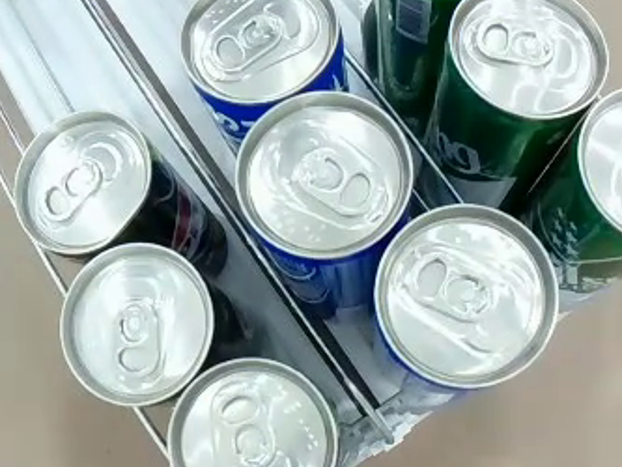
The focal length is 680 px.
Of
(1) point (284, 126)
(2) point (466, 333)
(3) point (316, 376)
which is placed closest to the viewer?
(2) point (466, 333)

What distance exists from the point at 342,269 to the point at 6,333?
23.0cm

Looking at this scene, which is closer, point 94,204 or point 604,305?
point 94,204

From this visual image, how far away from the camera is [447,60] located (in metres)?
0.20

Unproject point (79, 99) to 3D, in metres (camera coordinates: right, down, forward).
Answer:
(-0.132, -0.079, 0.365)

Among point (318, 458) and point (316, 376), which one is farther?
point (316, 376)

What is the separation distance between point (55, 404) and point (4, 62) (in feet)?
0.69

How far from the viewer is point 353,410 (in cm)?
30.9

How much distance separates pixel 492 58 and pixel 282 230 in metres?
0.08

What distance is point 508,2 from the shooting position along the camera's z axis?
20.6 centimetres

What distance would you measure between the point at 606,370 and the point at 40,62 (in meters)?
0.36

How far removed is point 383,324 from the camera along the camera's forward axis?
0.18 m

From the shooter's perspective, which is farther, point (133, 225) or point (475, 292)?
point (133, 225)

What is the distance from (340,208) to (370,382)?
14.3cm

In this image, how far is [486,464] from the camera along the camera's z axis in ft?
0.99

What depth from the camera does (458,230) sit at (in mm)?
185

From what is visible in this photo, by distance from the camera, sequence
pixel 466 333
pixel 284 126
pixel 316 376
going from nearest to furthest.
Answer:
pixel 466 333 → pixel 284 126 → pixel 316 376

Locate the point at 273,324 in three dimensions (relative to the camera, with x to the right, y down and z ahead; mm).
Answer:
(-18, 44, 326)

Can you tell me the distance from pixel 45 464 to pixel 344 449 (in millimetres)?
160

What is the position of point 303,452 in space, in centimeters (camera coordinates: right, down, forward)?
(-0.2, 6.5, 19.2)

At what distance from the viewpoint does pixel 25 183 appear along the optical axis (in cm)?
22.3

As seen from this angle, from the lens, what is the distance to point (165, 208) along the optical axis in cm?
23.6

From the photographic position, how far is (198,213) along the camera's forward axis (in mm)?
281
